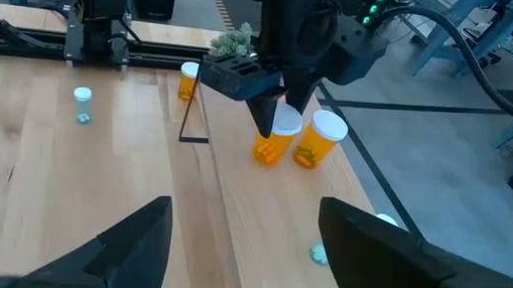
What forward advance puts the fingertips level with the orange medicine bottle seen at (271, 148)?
0.273 m
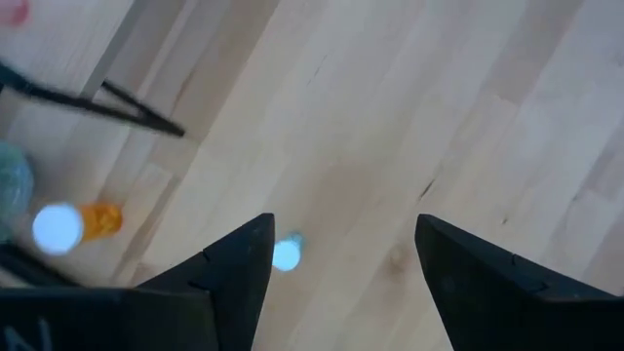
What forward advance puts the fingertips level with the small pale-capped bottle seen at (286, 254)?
0.147 m
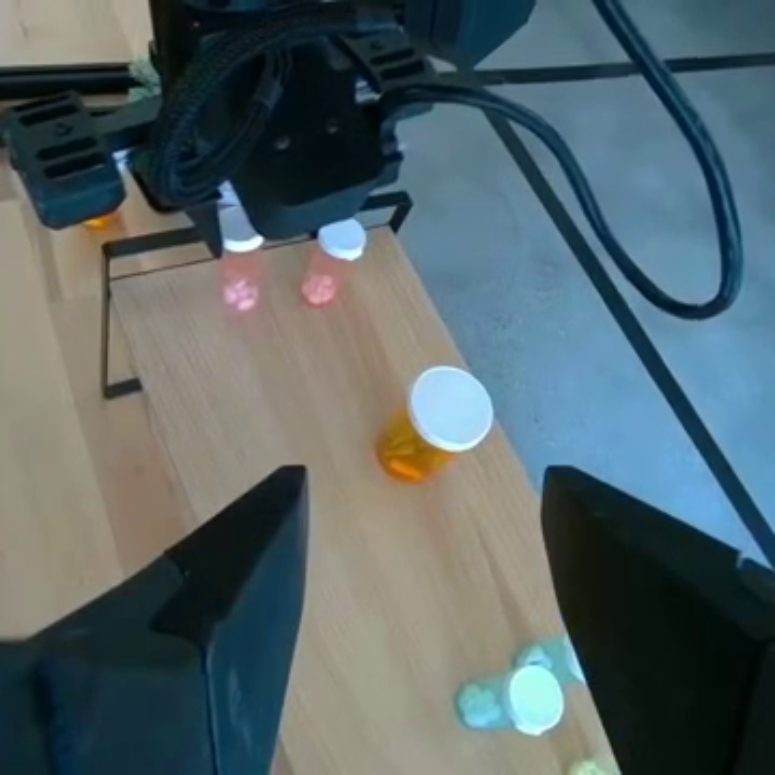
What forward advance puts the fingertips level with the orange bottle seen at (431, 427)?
0.218 m
